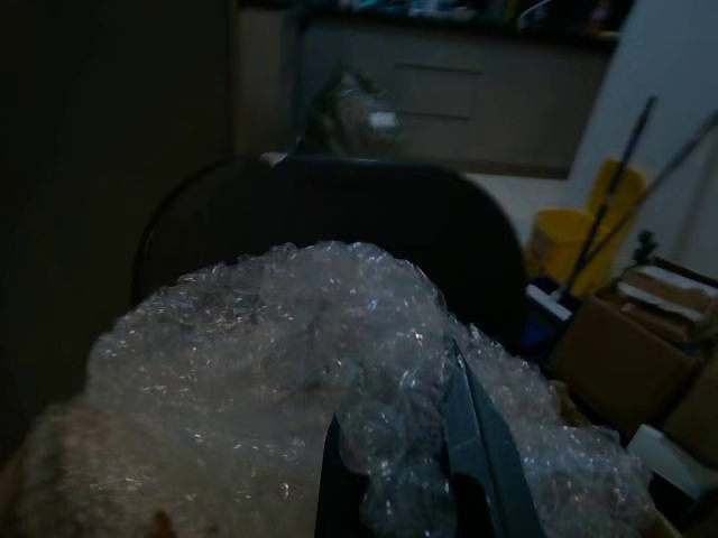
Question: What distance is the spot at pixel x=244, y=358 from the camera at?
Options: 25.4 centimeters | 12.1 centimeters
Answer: 12.1 centimeters

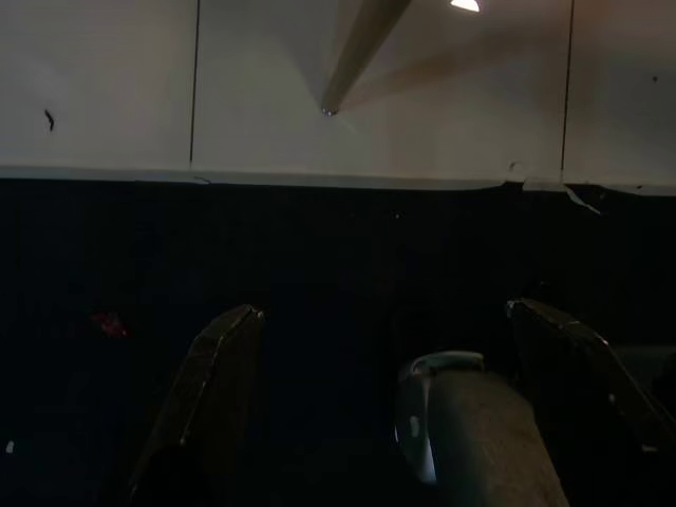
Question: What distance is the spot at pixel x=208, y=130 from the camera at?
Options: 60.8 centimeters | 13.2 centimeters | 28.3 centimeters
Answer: 60.8 centimeters

